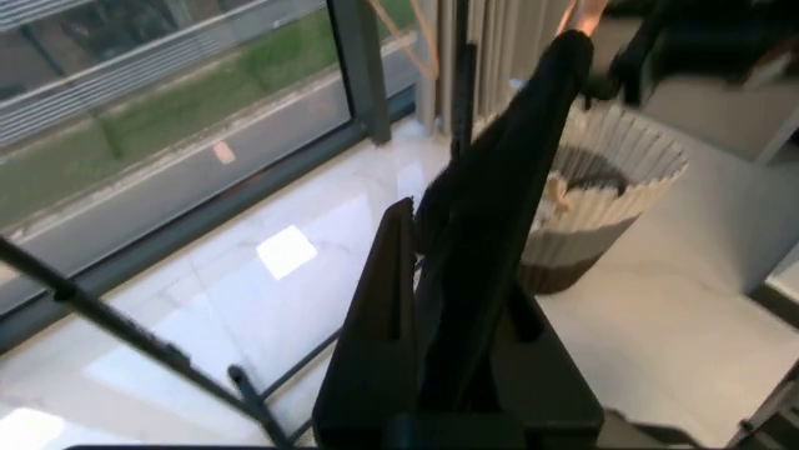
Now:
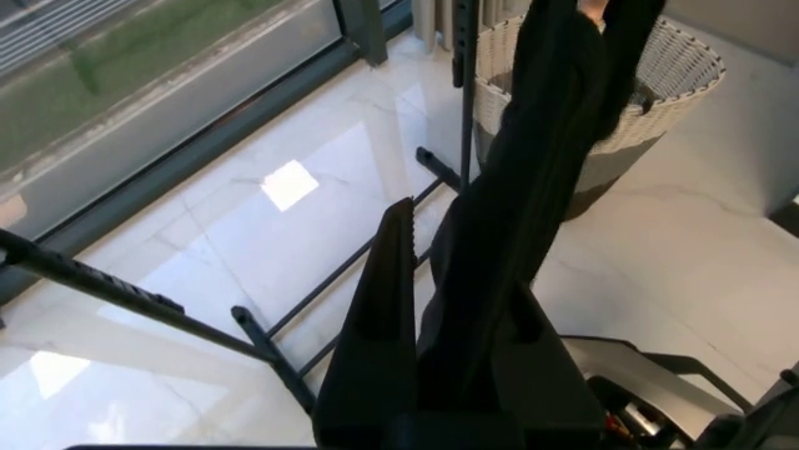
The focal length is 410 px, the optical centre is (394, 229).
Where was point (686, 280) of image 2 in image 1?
[672, 355]
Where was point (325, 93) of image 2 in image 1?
[331, 167]
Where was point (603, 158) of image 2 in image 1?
[586, 234]
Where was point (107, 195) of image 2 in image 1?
[116, 252]
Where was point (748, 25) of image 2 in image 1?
[708, 125]
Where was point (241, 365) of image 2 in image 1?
[230, 433]
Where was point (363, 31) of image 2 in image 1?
[371, 113]
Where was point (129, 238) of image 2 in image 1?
[131, 294]
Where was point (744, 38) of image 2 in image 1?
[707, 135]
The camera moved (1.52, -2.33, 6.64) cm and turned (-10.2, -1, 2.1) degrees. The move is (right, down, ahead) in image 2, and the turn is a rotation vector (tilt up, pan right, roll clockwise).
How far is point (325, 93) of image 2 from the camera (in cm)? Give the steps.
Same point in image 1: (331, 167)
Lens distortion: small
Corrected for the turn = (331, 167) rotated by (10.2, 1, -2.1) degrees = (332, 92)
Disparity in x = 332 − 325 = 7 px, too small to triangulate
Depth by eye ≈ 155.9 cm
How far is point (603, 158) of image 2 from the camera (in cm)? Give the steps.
Same point in image 1: (586, 234)
Lens distortion: small
Corrected for the turn = (586, 234) rotated by (10.2, 1, -2.1) degrees = (597, 153)
Disparity in x = 597 − 603 = -6 px, too small to triangulate
Depth by eye ≈ 97.5 cm
